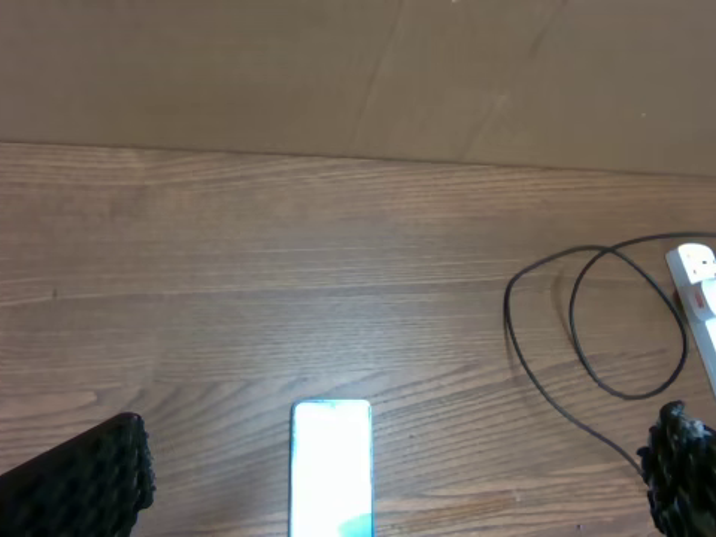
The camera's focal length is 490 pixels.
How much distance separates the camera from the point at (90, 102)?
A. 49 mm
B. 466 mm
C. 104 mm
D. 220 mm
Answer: B
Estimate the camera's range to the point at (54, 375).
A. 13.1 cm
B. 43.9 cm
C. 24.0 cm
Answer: B
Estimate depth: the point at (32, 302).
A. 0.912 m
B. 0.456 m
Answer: B
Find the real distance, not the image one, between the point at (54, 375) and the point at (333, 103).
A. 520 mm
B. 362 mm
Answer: B
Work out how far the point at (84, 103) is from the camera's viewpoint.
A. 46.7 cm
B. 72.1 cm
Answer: A
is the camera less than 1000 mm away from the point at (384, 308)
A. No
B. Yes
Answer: B
